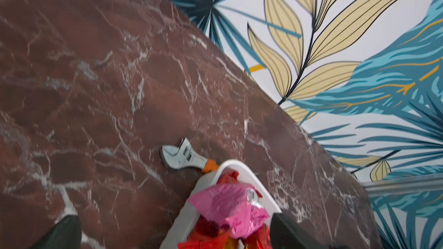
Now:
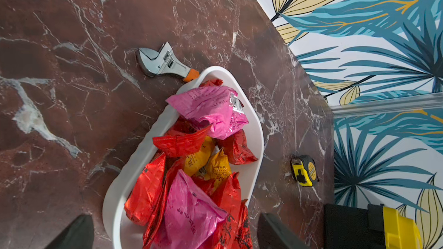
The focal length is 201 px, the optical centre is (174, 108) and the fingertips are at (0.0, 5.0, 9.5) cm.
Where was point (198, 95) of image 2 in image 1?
[217, 194]
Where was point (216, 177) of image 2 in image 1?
out of view
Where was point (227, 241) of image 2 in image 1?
out of view
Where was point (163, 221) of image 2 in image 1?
out of view
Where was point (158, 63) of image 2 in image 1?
[179, 158]
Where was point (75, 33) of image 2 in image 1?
[111, 139]
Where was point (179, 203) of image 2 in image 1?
out of view
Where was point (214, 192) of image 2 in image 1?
out of view
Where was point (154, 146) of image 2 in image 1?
out of view
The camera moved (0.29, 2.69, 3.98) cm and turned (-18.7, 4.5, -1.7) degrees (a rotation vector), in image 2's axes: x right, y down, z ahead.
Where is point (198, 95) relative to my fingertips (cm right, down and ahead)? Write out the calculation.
Same point in image 1: (217, 194)
Lens distortion: small, but non-square pixels can throw off triangulation
Estimated depth ≈ 21.1 cm
Right of the camera ≈ 2.5 cm
Down from the camera ≈ -1.2 cm
Offset = (right, down, depth) - fingertips = (2.5, -1.2, 21.1) - (0.0, 5.0, 9.5) = (2.5, -6.2, 11.6) cm
If I closed now, would that point be between the fingertips? no
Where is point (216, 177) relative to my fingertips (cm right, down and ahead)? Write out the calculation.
Same point in image 1: out of view, so can't triangulate
Estimated depth ≈ 27.0 cm
Right of the camera ≈ 5.6 cm
Down from the camera ≈ 8.6 cm
Offset = (right, down, depth) - fingertips = (5.6, 8.6, 27.0) - (0.0, 5.0, 9.5) = (5.6, 3.6, 17.5) cm
If I closed now, would that point be between the fingertips? no
